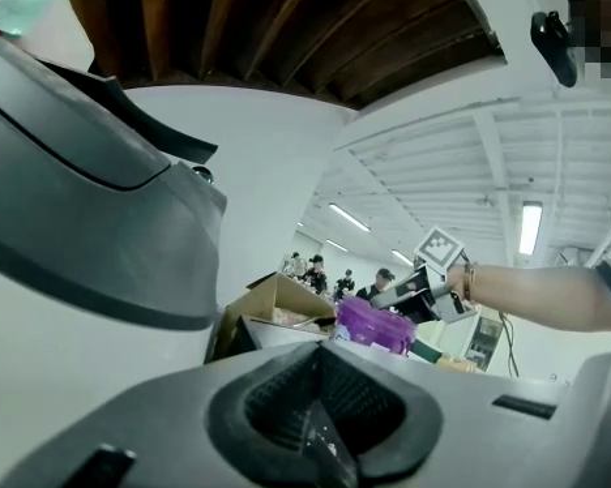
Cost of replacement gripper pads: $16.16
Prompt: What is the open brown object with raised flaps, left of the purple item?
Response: It is an open cardboard box.

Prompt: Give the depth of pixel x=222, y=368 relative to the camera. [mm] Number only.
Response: 74

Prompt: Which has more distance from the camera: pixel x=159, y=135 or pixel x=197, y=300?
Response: pixel x=159, y=135

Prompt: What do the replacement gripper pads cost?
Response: $16.16

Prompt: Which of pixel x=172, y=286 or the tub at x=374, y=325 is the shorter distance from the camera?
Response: pixel x=172, y=286

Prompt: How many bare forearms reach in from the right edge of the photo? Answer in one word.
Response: One

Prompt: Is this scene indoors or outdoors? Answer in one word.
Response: Indoors

